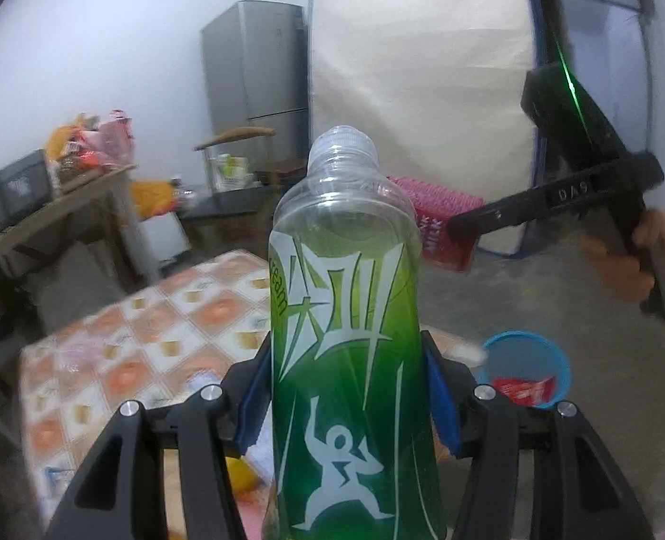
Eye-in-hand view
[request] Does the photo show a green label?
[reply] yes
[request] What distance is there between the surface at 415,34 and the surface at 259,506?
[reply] 184.7 centimeters
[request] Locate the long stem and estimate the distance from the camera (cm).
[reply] not visible
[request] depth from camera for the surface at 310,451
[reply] 7.4 centimeters
